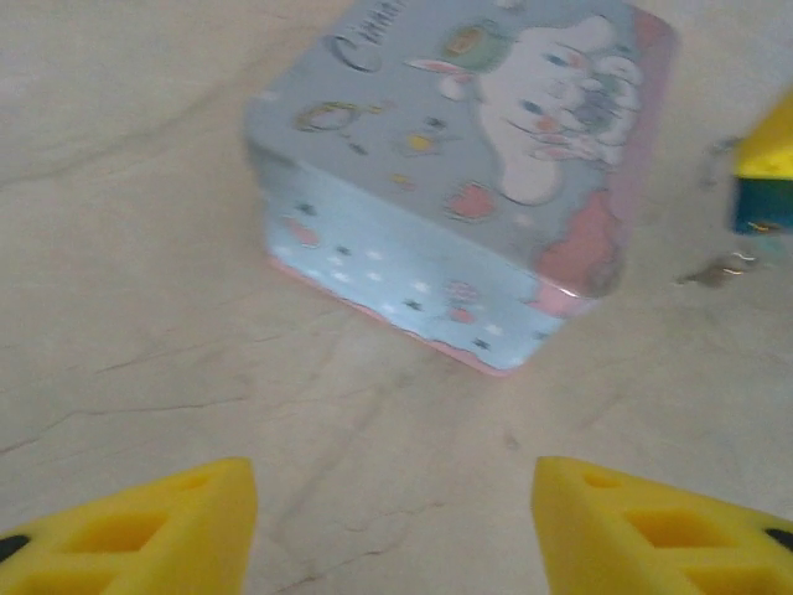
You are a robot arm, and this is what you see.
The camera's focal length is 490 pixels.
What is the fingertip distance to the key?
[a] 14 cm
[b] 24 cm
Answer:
[b] 24 cm
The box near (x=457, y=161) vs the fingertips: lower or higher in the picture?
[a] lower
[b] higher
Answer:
[b] higher
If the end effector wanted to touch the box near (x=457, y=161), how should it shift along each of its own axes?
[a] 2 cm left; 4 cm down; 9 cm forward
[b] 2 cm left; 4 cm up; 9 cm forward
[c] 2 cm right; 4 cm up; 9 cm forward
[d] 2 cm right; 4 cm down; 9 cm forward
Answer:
[c] 2 cm right; 4 cm up; 9 cm forward
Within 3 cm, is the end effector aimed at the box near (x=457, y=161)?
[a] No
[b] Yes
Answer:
[a] No
